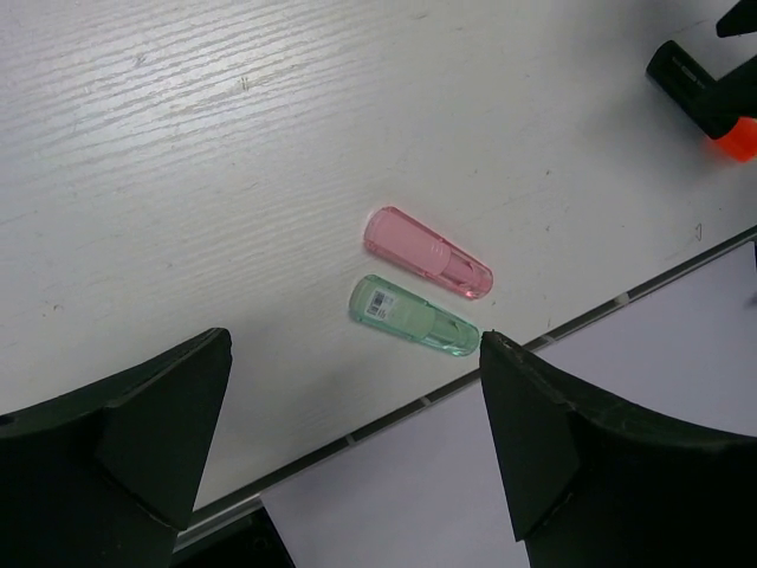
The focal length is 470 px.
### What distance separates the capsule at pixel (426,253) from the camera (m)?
around 0.26 m

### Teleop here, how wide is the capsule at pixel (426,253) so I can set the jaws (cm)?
around 3 cm

